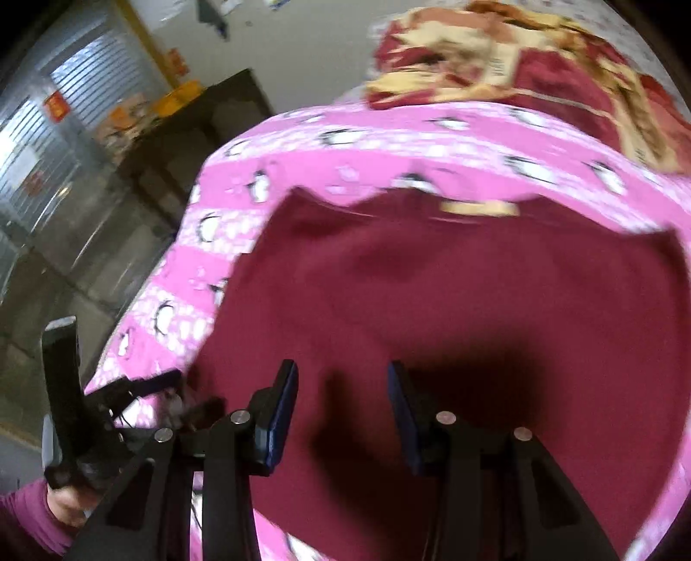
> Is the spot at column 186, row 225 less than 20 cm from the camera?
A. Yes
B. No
B. No
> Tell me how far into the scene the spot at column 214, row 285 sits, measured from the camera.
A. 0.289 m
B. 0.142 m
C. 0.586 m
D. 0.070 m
A. 0.289 m
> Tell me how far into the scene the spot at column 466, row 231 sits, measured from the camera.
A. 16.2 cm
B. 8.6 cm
A. 16.2 cm
